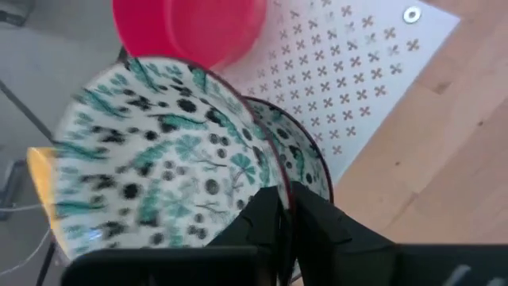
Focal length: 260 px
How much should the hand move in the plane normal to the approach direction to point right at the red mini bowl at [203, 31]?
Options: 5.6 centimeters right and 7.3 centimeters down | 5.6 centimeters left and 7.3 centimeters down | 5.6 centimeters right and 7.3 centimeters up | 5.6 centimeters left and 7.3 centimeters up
5.6 centimeters left and 7.3 centimeters up
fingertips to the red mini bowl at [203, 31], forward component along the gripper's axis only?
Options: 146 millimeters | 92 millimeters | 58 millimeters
146 millimeters
